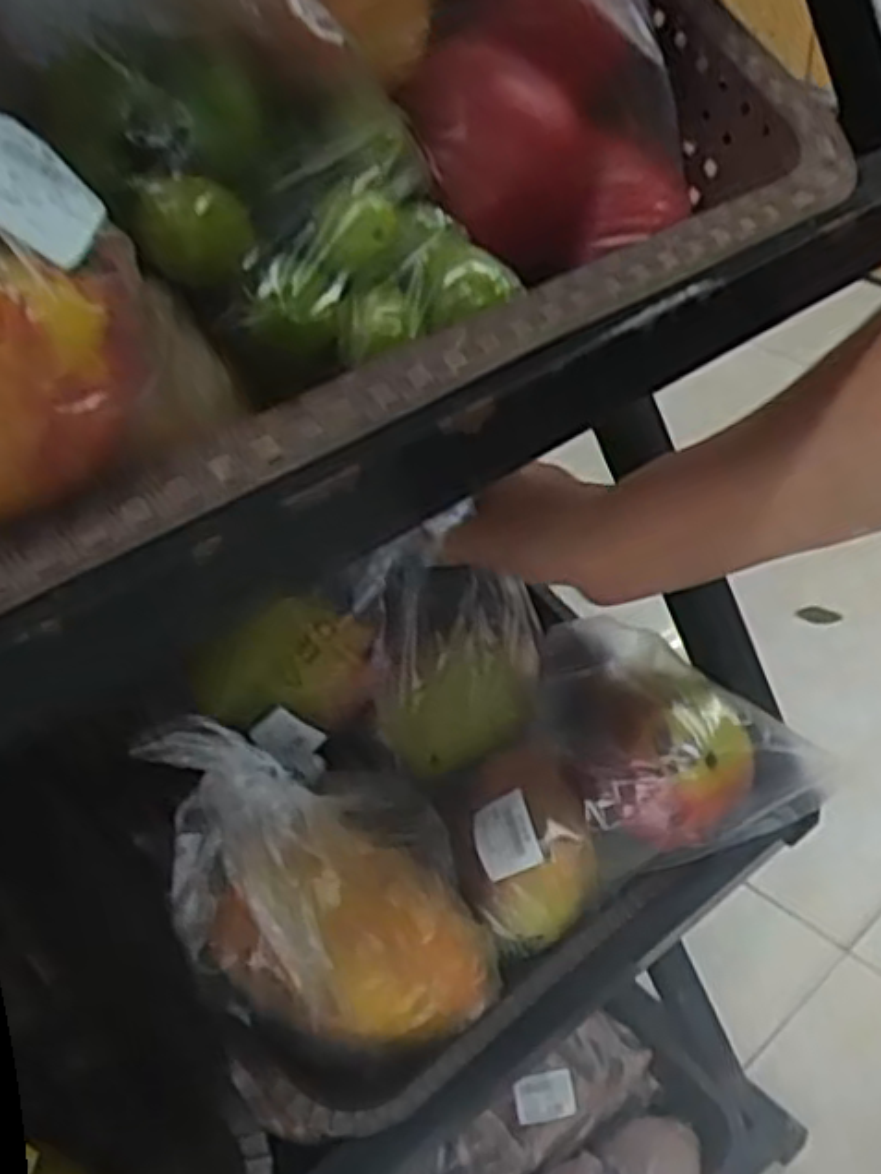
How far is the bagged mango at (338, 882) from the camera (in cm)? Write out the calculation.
Endpoints: (133, 747), (494, 999)
True span ≈ 19.3 cm
Span in pixels = √((494 - 133)² + (999 - 747)²) = 440 px
Focal length ≈ 1150 px
Depth = focal length × true span / span in pixels = 1150 × 19.3 / 440 = 50.4 cm
